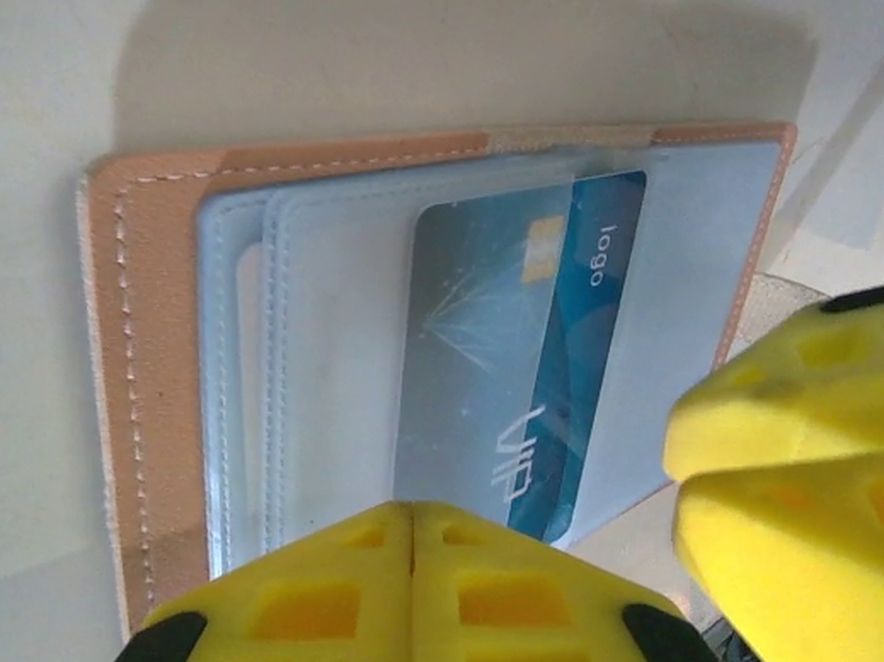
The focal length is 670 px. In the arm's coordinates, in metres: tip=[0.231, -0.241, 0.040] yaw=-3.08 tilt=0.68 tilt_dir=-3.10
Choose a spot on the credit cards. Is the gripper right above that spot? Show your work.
Credit cards: at (530, 332)
Where the gripper would land: (361, 488)
Gap right in the picture ≈ 0.034 m
Gap up in the picture ≈ 0.016 m
Picture right, in the arm's axes = (cos(yaw), sin(yaw)) = (cos(-3.08), sin(-3.08)) = (-0.998, -0.062)
Picture up, in the arm's axes = (-sin(yaw), cos(yaw)) = (0.062, -0.998)
Move = gap right · picture right + gap up · picture up = 0.034 · (-0.998, -0.062) + 0.016 · (0.062, -0.998) = (-0.033, -0.018) m
New position = tip + move = (0.231, -0.241) + (-0.033, -0.018) = (0.198, -0.259) m
Length of the move = √((-0.033)² + (-0.018)²) = 0.038 m
Lined up (within 0.02 m)? 0.038 ≥ 0.02, so no
